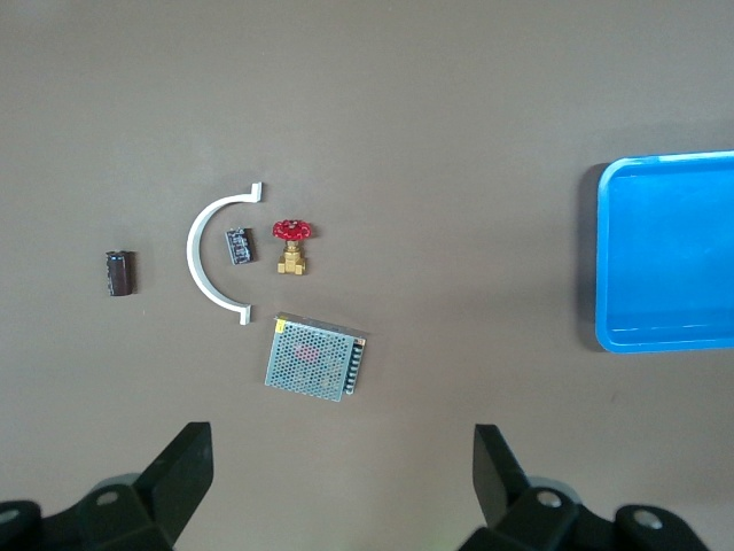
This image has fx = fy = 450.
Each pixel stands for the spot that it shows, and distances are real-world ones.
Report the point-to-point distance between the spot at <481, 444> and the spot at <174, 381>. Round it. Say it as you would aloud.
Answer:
Sixty-three centimetres.
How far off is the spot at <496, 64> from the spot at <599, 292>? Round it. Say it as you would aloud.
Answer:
Thirty-three centimetres.
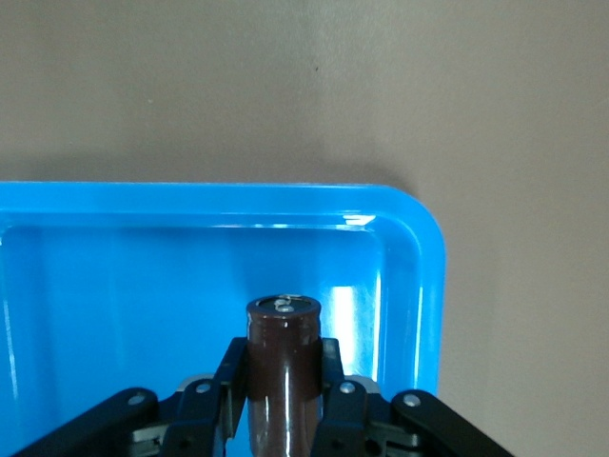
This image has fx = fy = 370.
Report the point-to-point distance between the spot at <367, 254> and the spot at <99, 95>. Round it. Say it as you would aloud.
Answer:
Seventeen centimetres.
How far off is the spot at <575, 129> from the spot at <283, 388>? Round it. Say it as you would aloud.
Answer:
Twenty centimetres.
